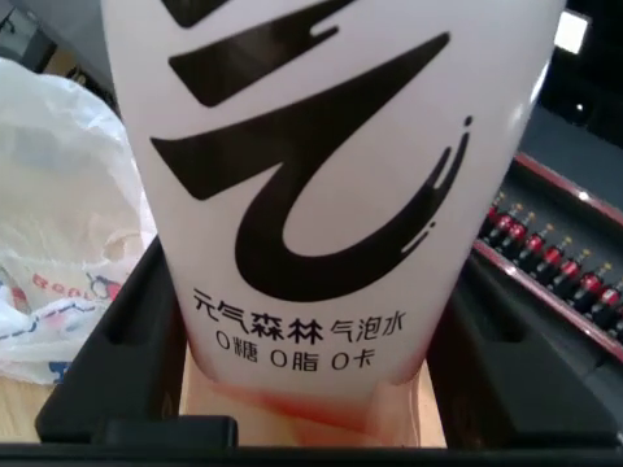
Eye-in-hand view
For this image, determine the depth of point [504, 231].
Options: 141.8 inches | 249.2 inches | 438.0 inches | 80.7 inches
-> 80.7 inches
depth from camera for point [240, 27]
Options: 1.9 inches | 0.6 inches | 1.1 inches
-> 1.9 inches
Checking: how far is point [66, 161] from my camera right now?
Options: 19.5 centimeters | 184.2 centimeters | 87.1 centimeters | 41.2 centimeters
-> 41.2 centimeters
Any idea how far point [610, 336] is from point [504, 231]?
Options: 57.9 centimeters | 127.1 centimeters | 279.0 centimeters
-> 57.9 centimeters
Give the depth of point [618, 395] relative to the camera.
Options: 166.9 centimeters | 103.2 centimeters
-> 166.9 centimeters
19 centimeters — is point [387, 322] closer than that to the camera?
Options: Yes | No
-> Yes
